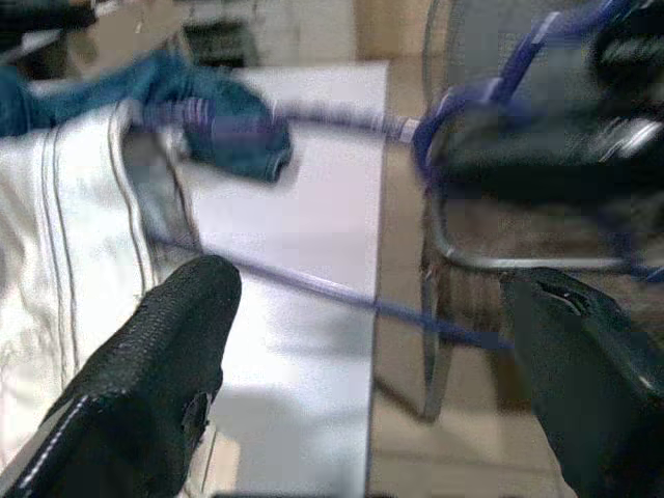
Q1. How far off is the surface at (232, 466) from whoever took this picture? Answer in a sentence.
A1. In camera coordinates, the surface at (232, 466) has a depth of 20 cm.

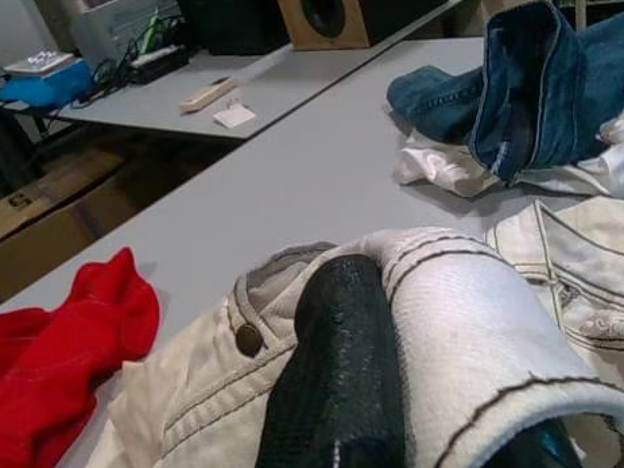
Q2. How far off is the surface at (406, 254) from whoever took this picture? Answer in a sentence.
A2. In camera coordinates, the surface at (406, 254) has a depth of 9 cm.

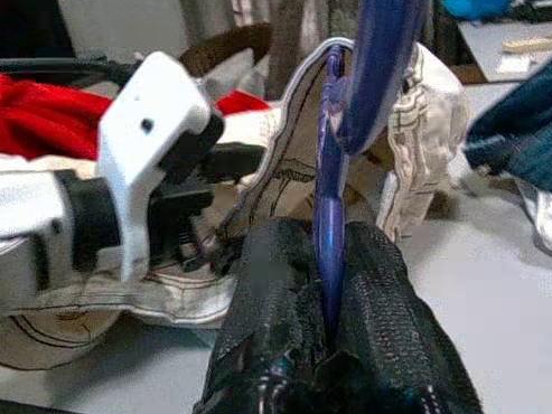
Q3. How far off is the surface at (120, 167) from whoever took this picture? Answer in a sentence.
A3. In camera coordinates, the surface at (120, 167) has a depth of 21 cm.

